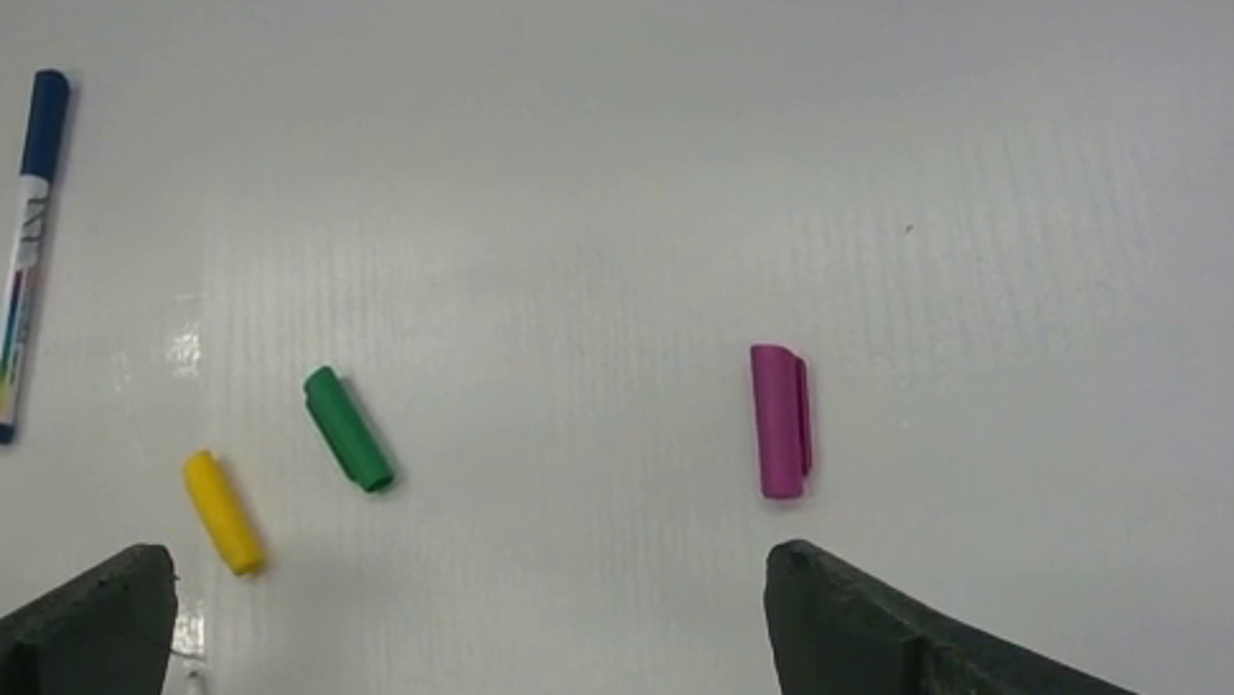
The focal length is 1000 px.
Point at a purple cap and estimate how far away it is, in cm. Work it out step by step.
Location: (777, 367)
Edge pixels: (777, 348), (790, 497)
Span in the image = √((790 − 777)² + (497 − 348)²) = 150 px
Real span ≈ 4.1 cm
Depth = focal length × real span / span in the image = 1000 × 4.1 / 150 = 27.3 cm
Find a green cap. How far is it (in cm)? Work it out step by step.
Location: (332, 406)
Edge pixels: (312, 372), (379, 490)
Span in the image = √((379 − 312)² + (490 − 372)²) = 136 px
Real span ≈ 4.4 cm
Depth = focal length × real span / span in the image = 1000 × 4.4 / 136 = 32.4 cm
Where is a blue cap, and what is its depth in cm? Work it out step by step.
Location: (47, 108)
Edge pixels: (37, 175), (55, 70)
Span in the image = √((55 − 37)² + (175 − 70)²) = 107 px
Real span ≈ 4.1 cm
Depth = focal length × real span / span in the image = 1000 × 4.1 / 107 = 38.3 cm
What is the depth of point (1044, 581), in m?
0.250
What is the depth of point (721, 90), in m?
0.296
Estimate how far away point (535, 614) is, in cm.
29.1
